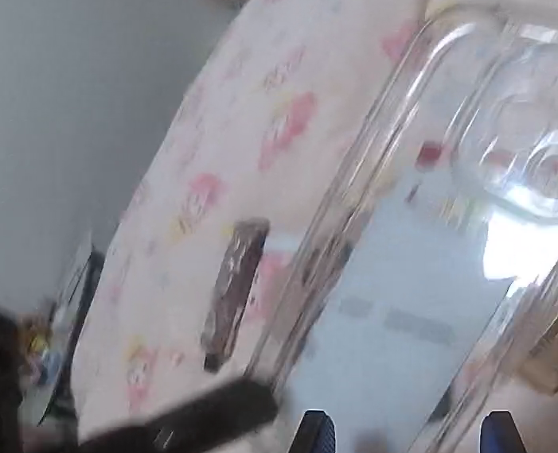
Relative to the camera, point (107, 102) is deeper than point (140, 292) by 1.23 metres.
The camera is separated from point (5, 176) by 1.69 metres.
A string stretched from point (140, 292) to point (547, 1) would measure 0.56 metres.
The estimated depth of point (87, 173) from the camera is 1.84 metres.
